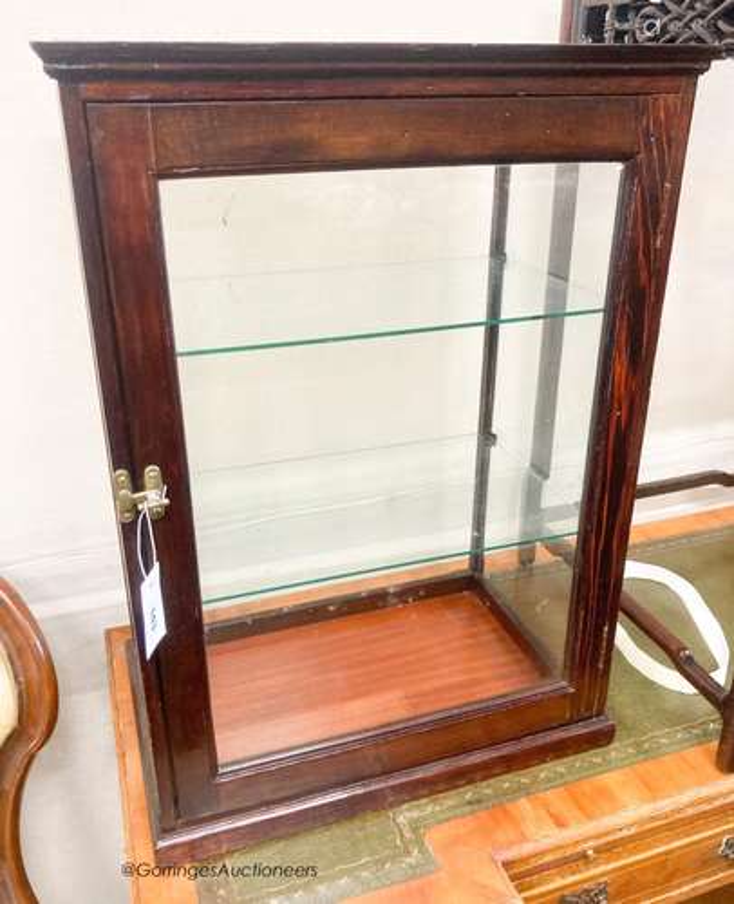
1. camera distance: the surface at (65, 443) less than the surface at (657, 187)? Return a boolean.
False
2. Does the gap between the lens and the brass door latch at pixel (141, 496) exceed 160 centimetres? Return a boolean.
False
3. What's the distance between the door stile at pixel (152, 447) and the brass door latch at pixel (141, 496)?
Around 4.2 centimetres
